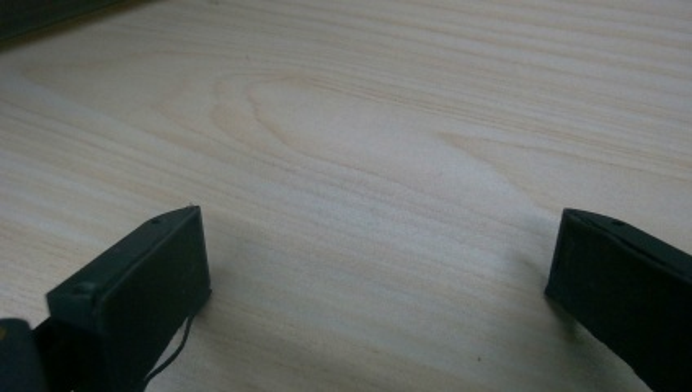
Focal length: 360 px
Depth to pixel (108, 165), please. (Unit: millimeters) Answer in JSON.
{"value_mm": 116}
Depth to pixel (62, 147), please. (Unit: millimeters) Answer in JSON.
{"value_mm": 119}
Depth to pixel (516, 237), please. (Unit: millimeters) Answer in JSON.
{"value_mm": 103}
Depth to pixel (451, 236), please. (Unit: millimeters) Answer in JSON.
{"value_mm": 104}
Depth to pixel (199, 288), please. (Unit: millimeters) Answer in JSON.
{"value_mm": 81}
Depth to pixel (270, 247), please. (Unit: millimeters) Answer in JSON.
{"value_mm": 102}
